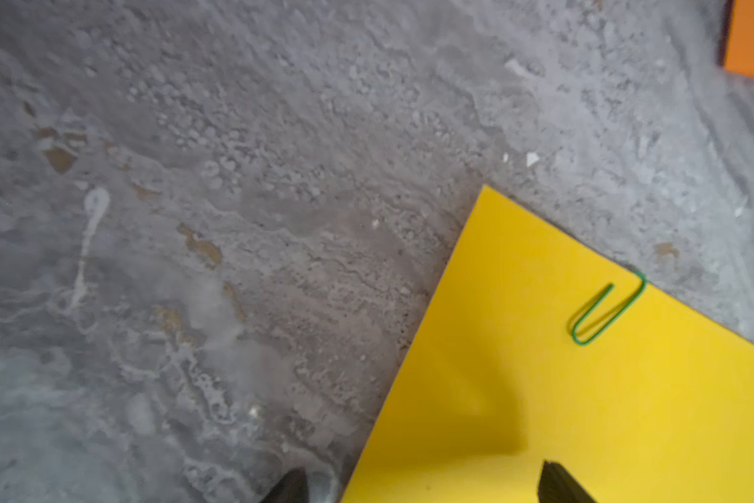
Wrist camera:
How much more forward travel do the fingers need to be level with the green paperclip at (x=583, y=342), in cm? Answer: 2.1 centimeters
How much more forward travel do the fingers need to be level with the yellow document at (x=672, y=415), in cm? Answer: 1.8 centimeters
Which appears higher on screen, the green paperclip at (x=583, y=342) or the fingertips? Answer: The green paperclip at (x=583, y=342)
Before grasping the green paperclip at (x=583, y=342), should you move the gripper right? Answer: Yes
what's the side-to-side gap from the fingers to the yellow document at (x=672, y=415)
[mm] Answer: Right: 82 millimeters
